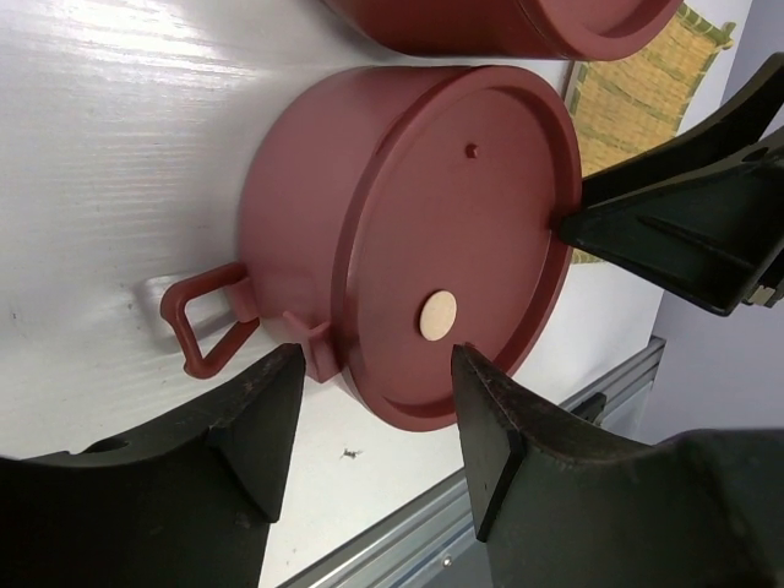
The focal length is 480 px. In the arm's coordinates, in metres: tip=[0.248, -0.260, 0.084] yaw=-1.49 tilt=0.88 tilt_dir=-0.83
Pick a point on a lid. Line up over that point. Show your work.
Lid: pixel (450, 257)
Spot straight below the gripper: (360, 344)
Offset right in the picture ≈ 0.050 m
Offset up in the picture ≈ 0.016 m
Picture right, in the arm's axes = (cos(yaw), sin(yaw)) = (cos(-1.49), sin(-1.49)) = (0.081, -0.997)
Picture up, in the arm's axes = (-sin(yaw), cos(yaw)) = (0.997, 0.081)
Move = offset right · picture right + offset up · picture up = 0.050 · (0.081, -0.997) + 0.016 · (0.997, 0.081) = (0.020, -0.049) m
Goal = tip + move = (0.248, -0.260) + (0.020, -0.049) = (0.268, -0.309) m
Length of the move = √(0.020² + (-0.049)²) = 0.053 m
Lined up before the move (within 0.02 m)? 0.053 ≥ 0.02, so no
